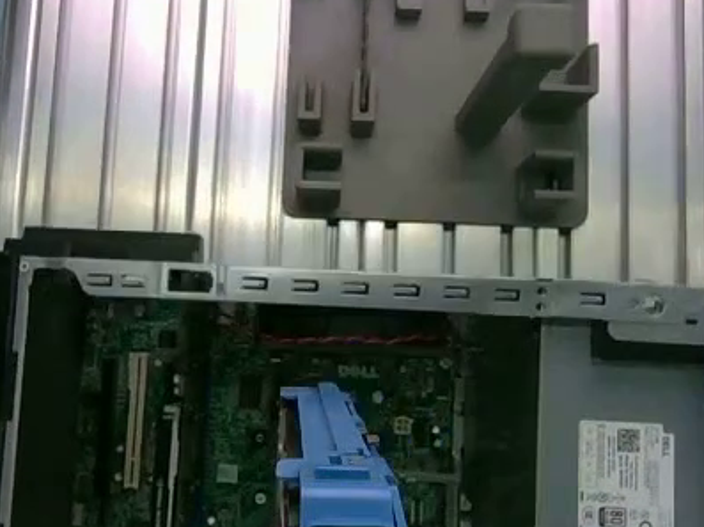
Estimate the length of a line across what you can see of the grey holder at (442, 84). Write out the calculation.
Real span ~ 20.3 cm
Edges: (289, 59), (596, 68)
Span in the image = sqrt((596 - 289)**2 + (68 - 59)**2) = 307 px
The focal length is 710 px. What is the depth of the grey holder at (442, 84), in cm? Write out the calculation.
Distance = focal length * real span / span in the image = 710 * 20.3 / 307 = 46.9 cm
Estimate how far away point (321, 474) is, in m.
0.139
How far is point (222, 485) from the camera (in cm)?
45.4
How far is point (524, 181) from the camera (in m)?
0.471
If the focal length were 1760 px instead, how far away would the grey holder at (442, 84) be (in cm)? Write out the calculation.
Distance = focal length * real span / span in the image = 1760 * 20.3 / 307 = 116.4 cm
